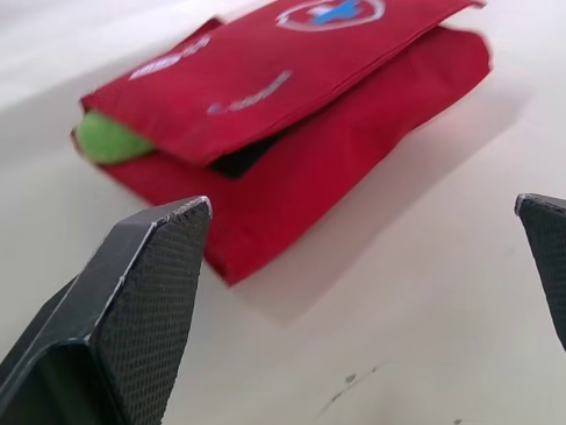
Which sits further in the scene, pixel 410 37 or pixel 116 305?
pixel 410 37

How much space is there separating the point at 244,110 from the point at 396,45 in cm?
7.9

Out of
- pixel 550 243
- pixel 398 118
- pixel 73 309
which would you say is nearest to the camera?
pixel 73 309

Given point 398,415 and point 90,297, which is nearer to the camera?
point 90,297

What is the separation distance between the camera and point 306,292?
0.183m

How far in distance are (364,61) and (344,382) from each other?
0.446ft

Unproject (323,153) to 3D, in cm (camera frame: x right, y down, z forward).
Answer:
(1.7, -2.5, 19.2)

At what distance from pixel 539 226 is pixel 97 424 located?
0.284 feet

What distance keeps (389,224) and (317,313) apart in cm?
5.4

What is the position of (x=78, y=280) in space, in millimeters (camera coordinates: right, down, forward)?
(-29, 10, 67)

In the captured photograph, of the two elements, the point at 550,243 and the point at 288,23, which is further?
the point at 288,23

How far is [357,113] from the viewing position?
0.199m

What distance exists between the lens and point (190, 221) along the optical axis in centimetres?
9.1

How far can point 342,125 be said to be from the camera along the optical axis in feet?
0.642

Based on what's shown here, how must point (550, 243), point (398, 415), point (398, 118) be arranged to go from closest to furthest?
1. point (550, 243)
2. point (398, 415)
3. point (398, 118)

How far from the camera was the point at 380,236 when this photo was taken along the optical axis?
19.7cm

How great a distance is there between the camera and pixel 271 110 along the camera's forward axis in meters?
0.190

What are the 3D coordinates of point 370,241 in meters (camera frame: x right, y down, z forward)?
(0.038, 0.012, 0.196)

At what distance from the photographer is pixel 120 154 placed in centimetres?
22.5

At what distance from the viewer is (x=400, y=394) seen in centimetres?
14.8

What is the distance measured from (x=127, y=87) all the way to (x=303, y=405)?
0.576ft

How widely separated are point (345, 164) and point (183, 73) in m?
0.103

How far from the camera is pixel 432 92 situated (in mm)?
215
